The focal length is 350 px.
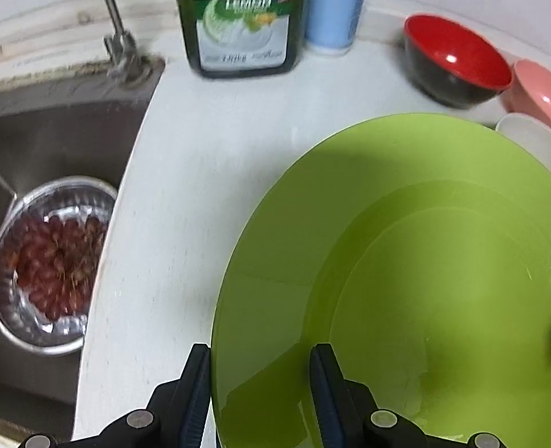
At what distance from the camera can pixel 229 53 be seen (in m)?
0.280

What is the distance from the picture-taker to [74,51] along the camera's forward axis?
34.8cm

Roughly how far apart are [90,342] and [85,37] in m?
0.368

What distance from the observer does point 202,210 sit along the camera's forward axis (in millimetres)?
250

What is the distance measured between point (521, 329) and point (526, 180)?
0.075 metres

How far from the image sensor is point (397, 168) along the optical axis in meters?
0.143

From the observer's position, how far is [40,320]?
36.3 cm

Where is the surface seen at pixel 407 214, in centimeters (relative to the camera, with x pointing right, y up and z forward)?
(5.8, 0.5, 14.7)

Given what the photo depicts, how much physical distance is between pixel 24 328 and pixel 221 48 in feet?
1.325

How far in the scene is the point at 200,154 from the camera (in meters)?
0.273

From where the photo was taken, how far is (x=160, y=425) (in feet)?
0.235

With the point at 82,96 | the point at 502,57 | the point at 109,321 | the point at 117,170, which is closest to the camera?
the point at 109,321

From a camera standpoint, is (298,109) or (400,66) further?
(400,66)

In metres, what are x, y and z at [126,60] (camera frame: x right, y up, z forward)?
(-0.145, 0.167, 0.300)

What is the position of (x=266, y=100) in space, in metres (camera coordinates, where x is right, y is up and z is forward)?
(-0.007, 0.112, 0.304)

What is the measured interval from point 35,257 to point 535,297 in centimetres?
48.5

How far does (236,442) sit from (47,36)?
495 mm

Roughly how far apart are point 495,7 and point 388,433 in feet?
1.481

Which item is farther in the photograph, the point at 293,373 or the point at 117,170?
the point at 117,170

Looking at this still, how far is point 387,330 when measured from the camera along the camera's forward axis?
0.134 meters

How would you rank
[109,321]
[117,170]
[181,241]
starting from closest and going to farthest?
[109,321]
[181,241]
[117,170]

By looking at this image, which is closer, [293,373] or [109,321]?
[293,373]

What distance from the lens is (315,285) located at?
12.6 centimetres
